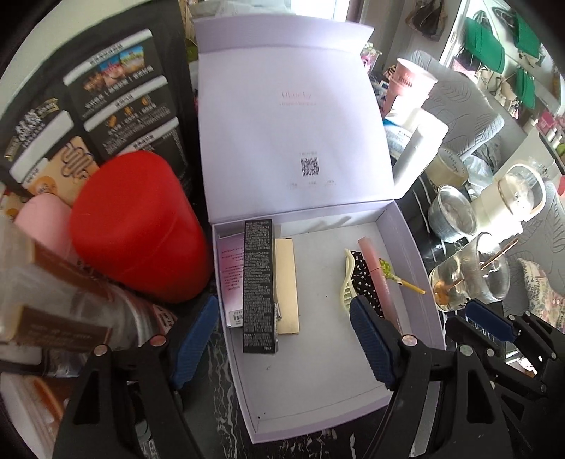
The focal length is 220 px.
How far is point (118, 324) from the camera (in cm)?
10.7
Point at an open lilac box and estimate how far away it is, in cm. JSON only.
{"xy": [406, 254], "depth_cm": 23.7}
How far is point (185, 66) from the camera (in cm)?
14.0
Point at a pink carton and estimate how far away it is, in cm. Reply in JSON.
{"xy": [229, 268], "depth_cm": 20.0}
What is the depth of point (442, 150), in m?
0.337
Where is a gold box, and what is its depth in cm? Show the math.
Pixel: (287, 282)
Edge pixels: (286, 238), (288, 334)
Span in pixels = √((288 - 286)² + (334 - 238)²) = 96 px
Physical span ≈ 9.8 cm
Distance = focal length × physical span / span in pixels = 220 × 9.8 / 96 = 22.5 cm
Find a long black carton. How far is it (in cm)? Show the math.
Pixel: (258, 282)
Edge pixels: (243, 287), (275, 286)
Span in pixels = √((275 - 243)² + (287 - 286)²) = 32 px
Physical span ≈ 2.6 cm
Distance = focal length × physical span / span in pixels = 220 × 2.6 / 32 = 17.9 cm
